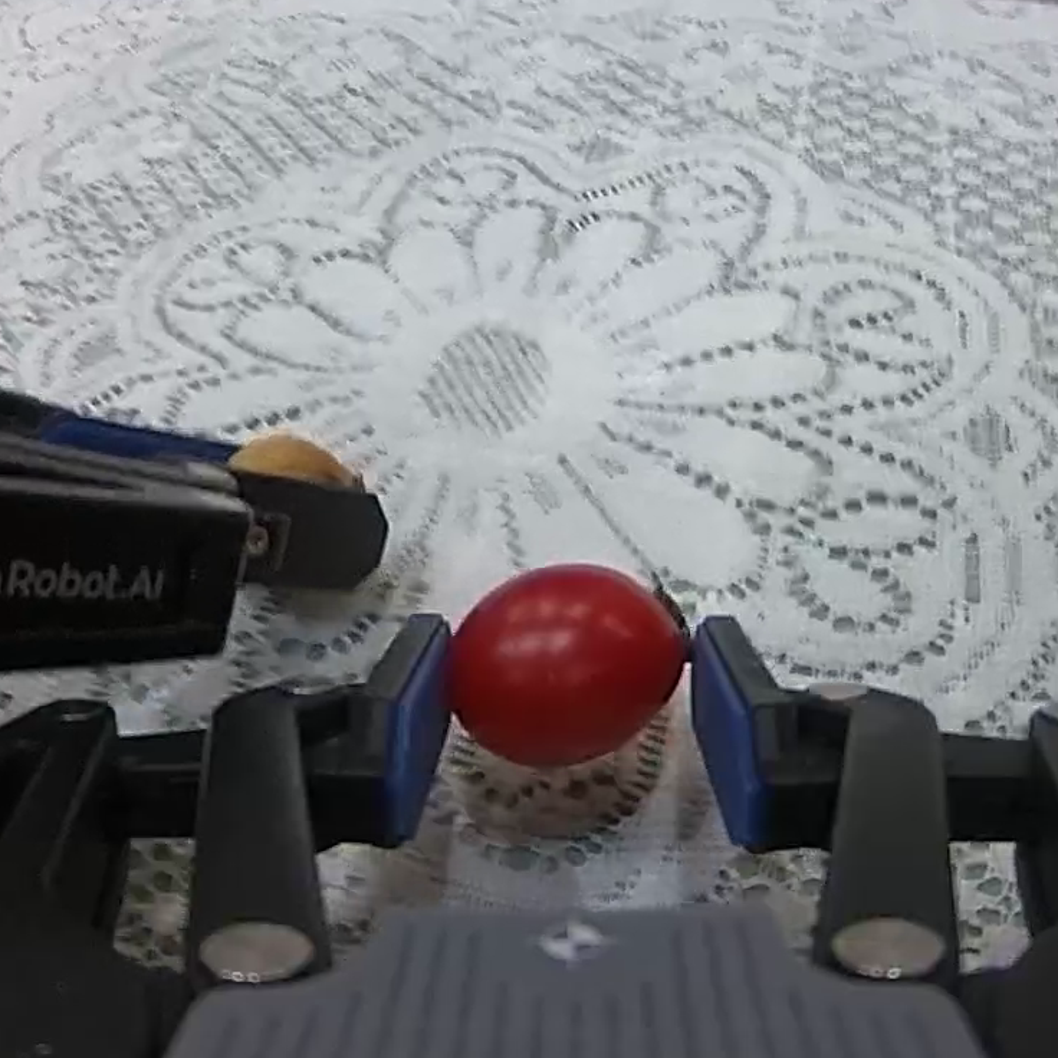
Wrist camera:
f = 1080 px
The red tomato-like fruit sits 133 mm from the camera.
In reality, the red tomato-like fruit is 30 mm wide.
